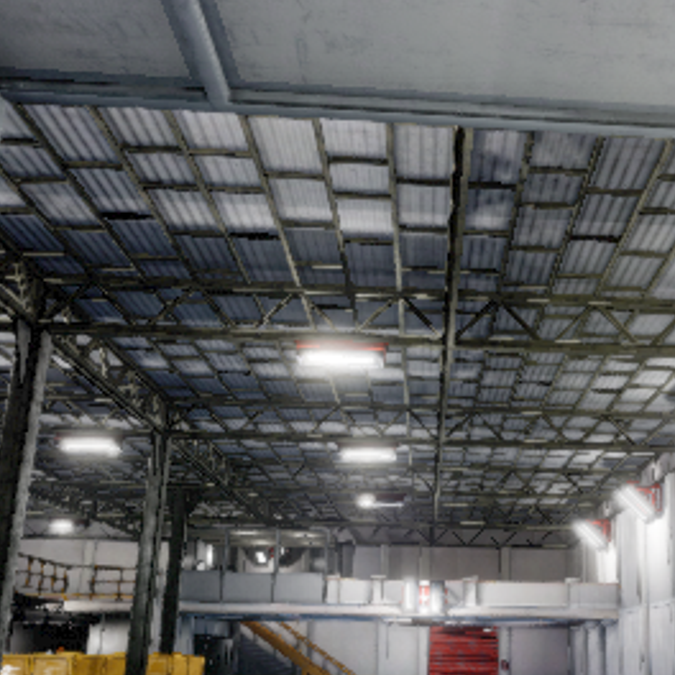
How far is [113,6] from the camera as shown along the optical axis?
2.77m

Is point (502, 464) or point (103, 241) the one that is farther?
point (502, 464)

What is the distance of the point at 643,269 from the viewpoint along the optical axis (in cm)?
1439

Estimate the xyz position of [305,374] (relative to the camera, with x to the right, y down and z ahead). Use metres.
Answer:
(-0.64, 1.06, 21.27)

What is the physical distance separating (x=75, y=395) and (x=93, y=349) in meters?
4.21

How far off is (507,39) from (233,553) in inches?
1742

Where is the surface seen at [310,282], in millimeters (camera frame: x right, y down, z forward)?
(-364, -944, 16180)

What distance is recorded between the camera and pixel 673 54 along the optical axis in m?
2.61

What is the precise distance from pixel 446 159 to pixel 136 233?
228 inches

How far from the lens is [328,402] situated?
23275mm

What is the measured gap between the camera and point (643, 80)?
2740 millimetres

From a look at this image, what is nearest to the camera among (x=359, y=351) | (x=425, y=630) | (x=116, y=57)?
(x=116, y=57)

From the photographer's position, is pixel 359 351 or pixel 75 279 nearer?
pixel 359 351

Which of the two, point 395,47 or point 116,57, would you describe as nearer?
point 395,47

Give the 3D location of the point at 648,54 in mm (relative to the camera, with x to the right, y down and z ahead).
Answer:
(1013, -897, 2631)

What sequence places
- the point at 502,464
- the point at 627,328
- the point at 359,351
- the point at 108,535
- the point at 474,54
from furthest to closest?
the point at 108,535 > the point at 502,464 > the point at 627,328 > the point at 359,351 > the point at 474,54

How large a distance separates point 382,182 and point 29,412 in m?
7.69

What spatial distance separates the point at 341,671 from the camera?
41686mm

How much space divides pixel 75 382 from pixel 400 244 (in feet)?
39.0

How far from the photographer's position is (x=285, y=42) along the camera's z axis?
281cm

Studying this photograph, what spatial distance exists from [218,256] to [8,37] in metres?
12.6

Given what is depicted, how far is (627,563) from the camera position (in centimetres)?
2944

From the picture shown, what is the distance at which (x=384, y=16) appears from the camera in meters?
2.65
